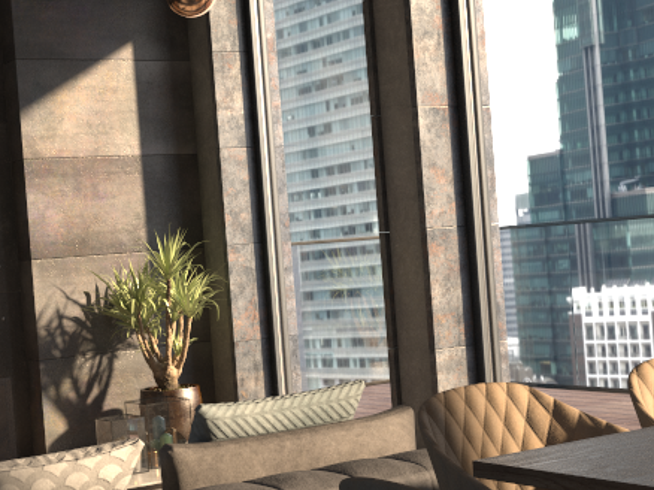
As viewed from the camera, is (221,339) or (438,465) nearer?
(438,465)

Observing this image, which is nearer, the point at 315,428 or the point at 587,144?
the point at 315,428

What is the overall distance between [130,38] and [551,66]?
3.01m

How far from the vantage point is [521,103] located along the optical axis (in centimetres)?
642

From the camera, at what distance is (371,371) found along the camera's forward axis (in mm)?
7509

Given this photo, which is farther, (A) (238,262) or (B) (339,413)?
(A) (238,262)

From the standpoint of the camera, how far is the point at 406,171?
22.0ft

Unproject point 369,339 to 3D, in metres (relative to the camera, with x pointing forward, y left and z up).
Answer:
(7.50, -0.24, -0.54)

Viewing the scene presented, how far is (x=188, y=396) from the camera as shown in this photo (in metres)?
7.70

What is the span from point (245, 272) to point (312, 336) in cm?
62

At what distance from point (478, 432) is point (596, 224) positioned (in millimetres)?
3410

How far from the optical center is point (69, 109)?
7915 millimetres

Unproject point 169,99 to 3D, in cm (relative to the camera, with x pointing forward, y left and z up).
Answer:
(832, 100, 92)

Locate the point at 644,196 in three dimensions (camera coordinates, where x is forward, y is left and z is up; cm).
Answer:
(585, -136, 21)

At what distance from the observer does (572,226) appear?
6196mm

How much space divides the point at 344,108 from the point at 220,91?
3.19 feet

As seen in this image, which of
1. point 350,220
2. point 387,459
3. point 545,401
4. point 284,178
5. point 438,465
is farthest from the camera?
point 284,178

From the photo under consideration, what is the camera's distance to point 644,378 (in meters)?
3.17

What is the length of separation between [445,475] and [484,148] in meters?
4.19

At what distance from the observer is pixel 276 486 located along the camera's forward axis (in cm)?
317

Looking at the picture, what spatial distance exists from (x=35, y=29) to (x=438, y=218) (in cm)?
284

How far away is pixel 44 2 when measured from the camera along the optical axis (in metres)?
7.85

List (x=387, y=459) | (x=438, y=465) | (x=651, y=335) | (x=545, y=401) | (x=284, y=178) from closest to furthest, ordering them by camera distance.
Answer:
(x=438, y=465) → (x=545, y=401) → (x=387, y=459) → (x=651, y=335) → (x=284, y=178)
